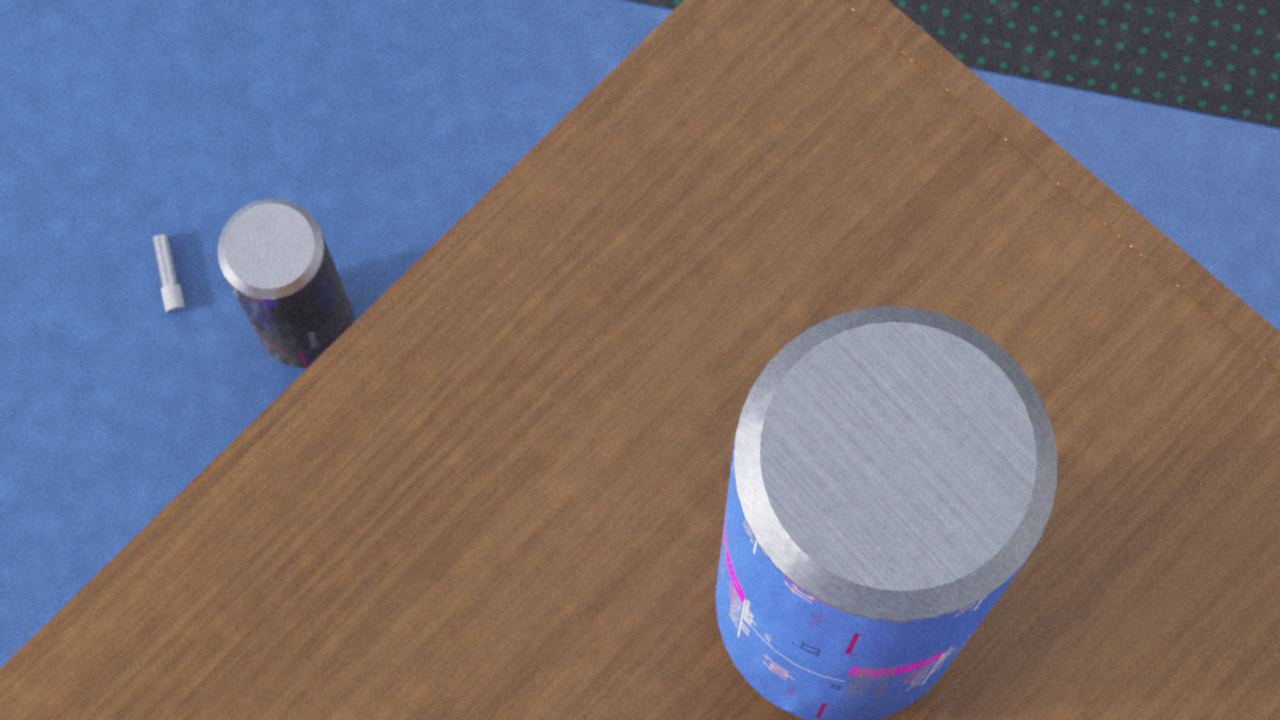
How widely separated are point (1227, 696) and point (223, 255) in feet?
2.552

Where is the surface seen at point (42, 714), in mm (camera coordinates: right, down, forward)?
(-127, 76, 516)

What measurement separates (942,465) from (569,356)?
160 millimetres

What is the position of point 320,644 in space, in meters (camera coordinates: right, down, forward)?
(-0.069, 0.061, 0.520)

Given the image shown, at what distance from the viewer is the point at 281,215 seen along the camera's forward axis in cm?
121.3

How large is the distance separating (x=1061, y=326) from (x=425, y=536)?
0.148m

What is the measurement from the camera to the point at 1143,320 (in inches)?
21.22

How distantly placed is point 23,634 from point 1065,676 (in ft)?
2.896

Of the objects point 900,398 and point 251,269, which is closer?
point 900,398

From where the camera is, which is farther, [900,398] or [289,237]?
[289,237]

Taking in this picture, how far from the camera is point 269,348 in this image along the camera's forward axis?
4.287 feet

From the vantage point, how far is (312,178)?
1361 mm

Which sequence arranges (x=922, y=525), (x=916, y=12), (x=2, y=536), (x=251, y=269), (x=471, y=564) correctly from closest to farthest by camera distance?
(x=922, y=525)
(x=471, y=564)
(x=251, y=269)
(x=2, y=536)
(x=916, y=12)

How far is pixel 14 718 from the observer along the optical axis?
51.6 centimetres

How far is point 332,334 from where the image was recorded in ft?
4.247

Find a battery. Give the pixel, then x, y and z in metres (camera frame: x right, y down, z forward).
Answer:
(168, 274), at (-0.260, -0.047, 1.334)

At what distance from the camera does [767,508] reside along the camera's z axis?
391 millimetres

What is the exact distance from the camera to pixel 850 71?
0.556 meters
